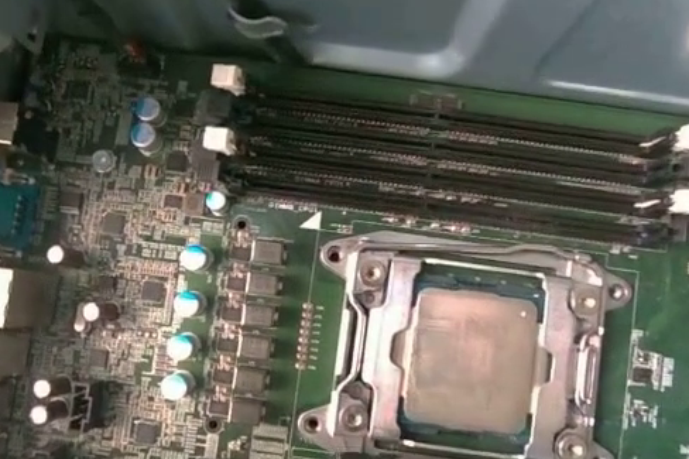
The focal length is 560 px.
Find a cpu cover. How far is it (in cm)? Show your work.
Position in the image: (367, 342)
Edges: (338, 347), (598, 372)
Size in the image = sqrt((598 - 338)^2 + (372 - 347)^2) = 261 px
Real size: about 8.3 cm
Depth = focal length * real size / size in the image = 560 * 8.3 / 261 = 17.8 cm
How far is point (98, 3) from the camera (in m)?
0.163
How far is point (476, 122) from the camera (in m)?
0.187
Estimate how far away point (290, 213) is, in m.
0.187
